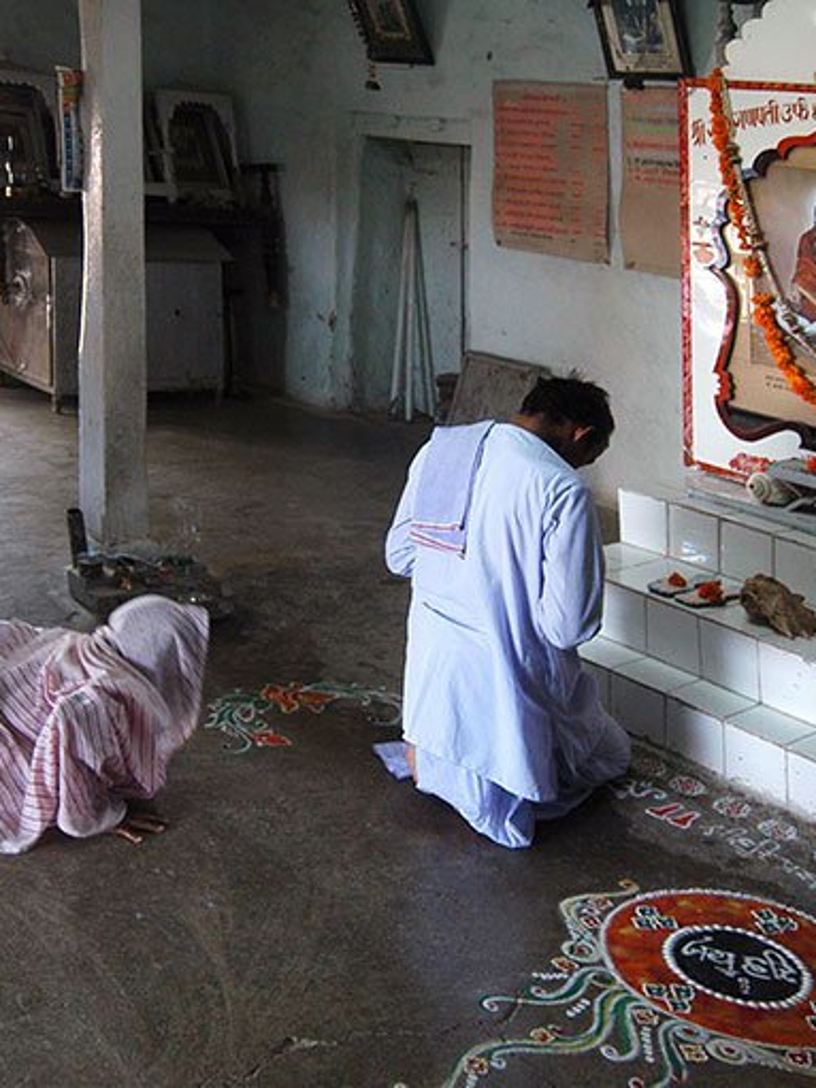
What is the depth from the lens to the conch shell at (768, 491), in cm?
571.5
